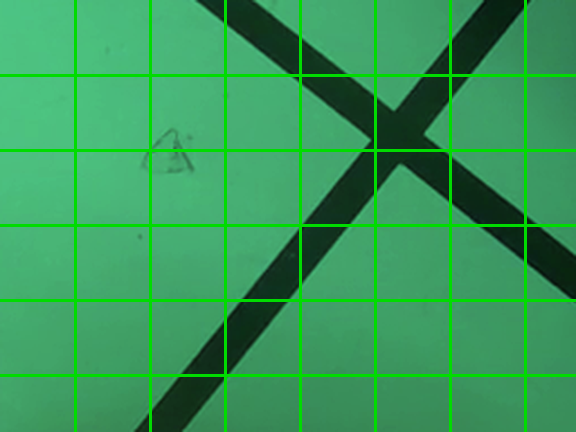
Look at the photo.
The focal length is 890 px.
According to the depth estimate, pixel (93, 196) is 95 millimetres from the camera.
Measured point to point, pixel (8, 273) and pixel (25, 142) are 14 millimetres apart.
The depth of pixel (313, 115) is 97 millimetres.
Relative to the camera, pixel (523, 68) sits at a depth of 98 millimetres.
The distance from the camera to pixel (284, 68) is 97 millimetres.
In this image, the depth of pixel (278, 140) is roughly 97 millimetres.
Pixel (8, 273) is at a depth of 94 millimetres.
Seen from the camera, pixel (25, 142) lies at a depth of 95 millimetres.
